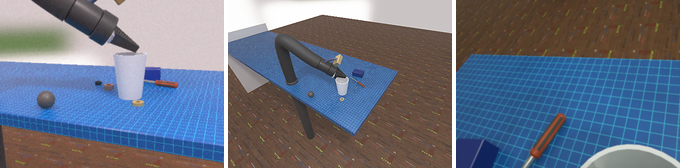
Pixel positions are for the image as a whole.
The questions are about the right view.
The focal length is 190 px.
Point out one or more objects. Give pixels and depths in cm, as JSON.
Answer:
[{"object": "screwdriver", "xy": [534, 155], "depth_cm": 24.9}]

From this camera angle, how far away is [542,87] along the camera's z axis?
0.34m

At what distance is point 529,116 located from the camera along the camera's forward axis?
0.31 metres

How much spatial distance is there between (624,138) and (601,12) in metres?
1.78

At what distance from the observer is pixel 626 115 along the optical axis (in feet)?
0.83

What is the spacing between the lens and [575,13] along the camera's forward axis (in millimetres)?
1980

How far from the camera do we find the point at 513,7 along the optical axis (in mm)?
2587

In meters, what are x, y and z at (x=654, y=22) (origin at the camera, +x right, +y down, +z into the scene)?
(0.688, -0.490, 1.503)

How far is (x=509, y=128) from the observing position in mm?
310

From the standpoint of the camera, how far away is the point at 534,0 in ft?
8.25

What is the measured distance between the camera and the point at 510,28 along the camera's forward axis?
2.26 meters

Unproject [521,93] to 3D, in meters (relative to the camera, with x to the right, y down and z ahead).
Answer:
(-0.084, 0.017, 0.350)
